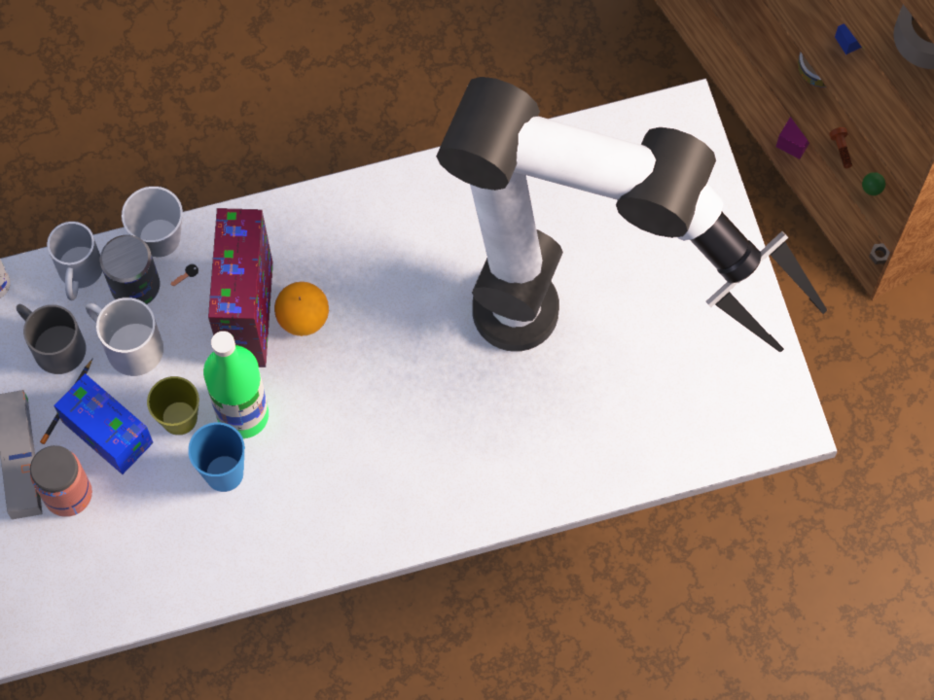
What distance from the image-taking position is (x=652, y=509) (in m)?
4.054

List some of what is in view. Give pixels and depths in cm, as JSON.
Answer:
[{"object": "jar", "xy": [60, 480], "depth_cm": 324.5}, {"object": "box", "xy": [103, 424], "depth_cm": 332.8}]

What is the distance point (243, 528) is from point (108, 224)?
1.058 metres

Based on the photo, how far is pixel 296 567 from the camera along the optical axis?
131.32 inches

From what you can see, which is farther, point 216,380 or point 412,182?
point 412,182

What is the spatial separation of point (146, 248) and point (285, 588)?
0.528 meters

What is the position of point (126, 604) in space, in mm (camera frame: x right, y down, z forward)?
(-479, 358, 3317)

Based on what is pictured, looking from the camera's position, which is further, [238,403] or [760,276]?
[760,276]

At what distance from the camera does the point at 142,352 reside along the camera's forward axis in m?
3.360

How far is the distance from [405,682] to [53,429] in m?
0.862

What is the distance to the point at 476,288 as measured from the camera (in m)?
3.291

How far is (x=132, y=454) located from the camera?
335.9cm

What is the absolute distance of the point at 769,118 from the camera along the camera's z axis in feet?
14.119

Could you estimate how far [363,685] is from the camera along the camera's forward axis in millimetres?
3949

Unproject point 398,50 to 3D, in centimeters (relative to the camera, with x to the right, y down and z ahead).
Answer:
(-12.7, -55.6, 435.9)

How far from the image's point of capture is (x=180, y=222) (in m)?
3.422

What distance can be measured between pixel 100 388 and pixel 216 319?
0.218 meters
